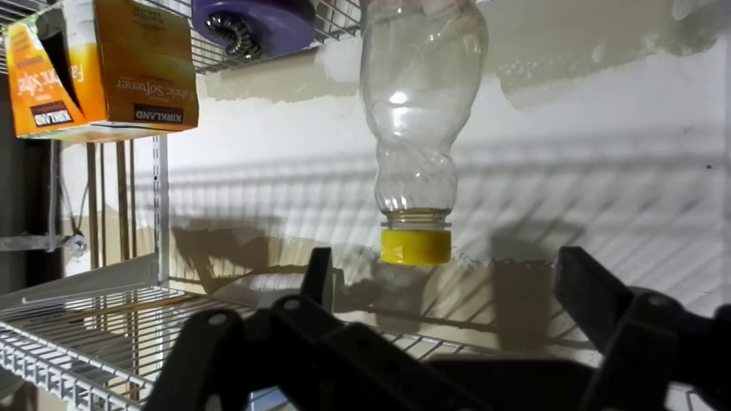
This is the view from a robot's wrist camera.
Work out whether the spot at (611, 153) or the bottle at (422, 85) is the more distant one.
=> spot at (611, 153)
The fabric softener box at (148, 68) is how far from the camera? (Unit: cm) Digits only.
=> 44.0
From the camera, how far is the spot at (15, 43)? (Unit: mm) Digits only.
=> 443
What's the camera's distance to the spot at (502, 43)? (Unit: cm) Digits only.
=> 47.1
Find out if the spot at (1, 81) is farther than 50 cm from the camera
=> Yep
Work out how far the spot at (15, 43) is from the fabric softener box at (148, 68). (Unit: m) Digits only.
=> 0.145
